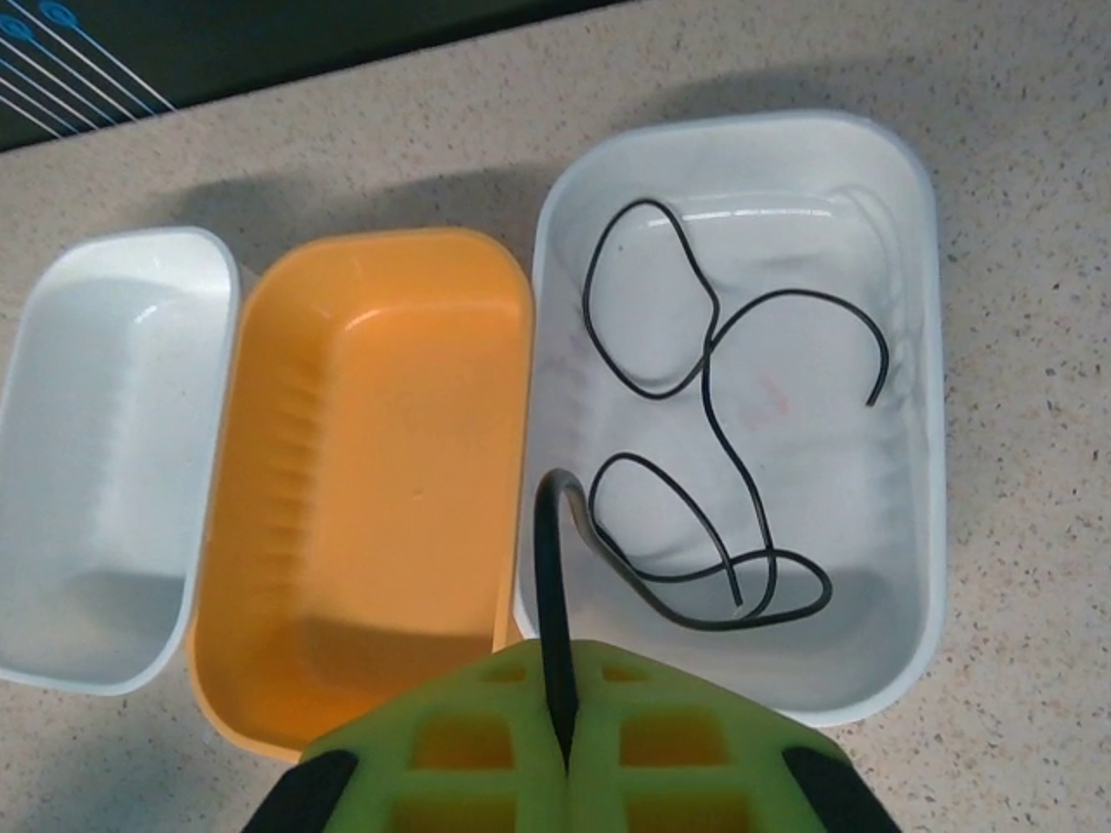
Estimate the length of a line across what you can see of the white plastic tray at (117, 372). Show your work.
Physical size: about 24.5 cm
Edge pixels: (68, 688), (139, 233)
Apparent size = sqrt((139 - 68)^2 + (688 - 233)^2) = 461 px
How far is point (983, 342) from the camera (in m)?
0.306
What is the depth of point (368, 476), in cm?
37.7
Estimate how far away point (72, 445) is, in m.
0.416
